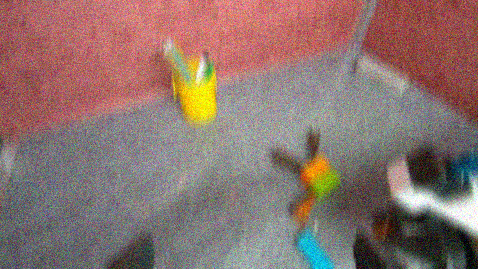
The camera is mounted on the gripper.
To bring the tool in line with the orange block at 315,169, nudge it right.
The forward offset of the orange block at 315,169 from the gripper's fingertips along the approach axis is 29 cm.
